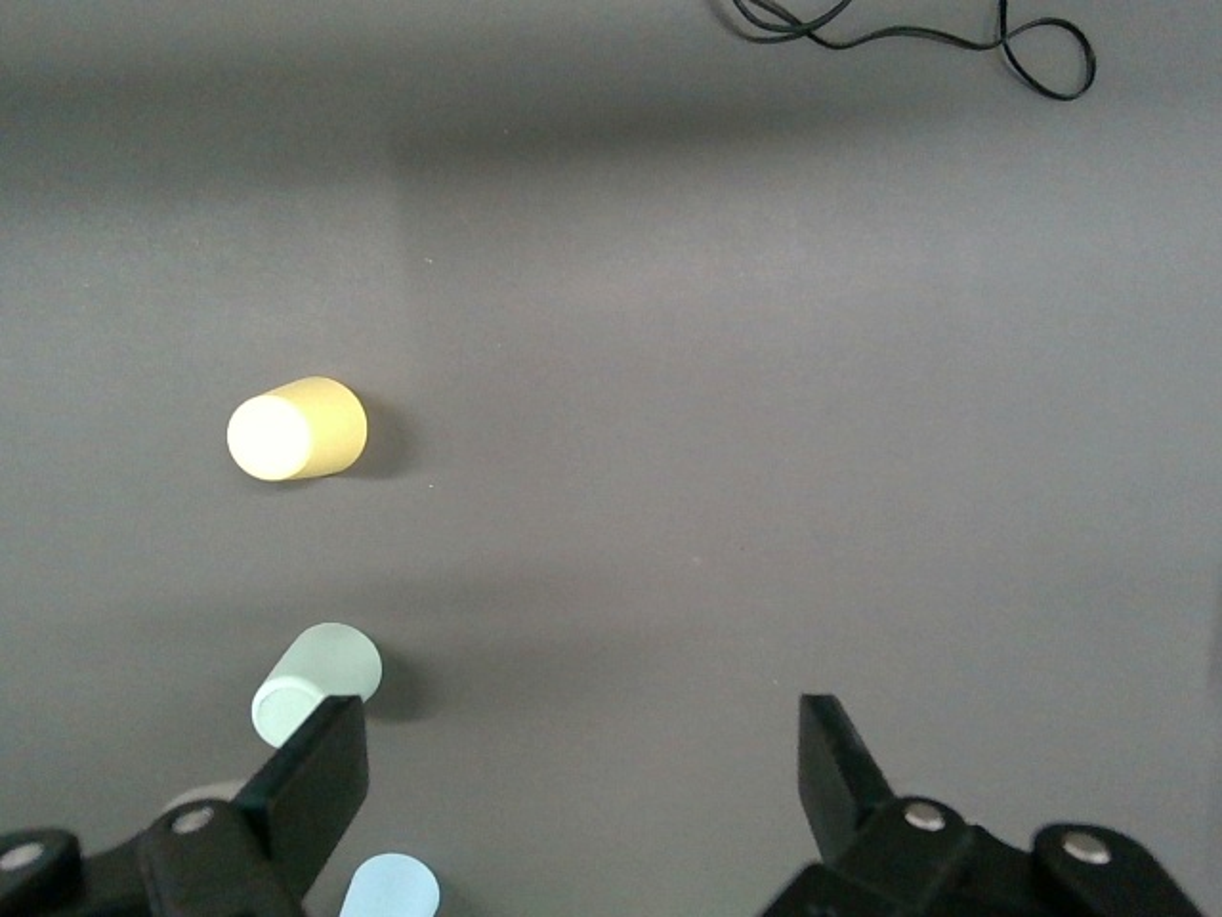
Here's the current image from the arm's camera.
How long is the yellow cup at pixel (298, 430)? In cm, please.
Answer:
about 10.0 cm
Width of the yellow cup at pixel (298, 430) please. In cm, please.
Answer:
about 6.5 cm
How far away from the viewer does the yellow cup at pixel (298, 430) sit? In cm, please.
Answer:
about 48.8 cm
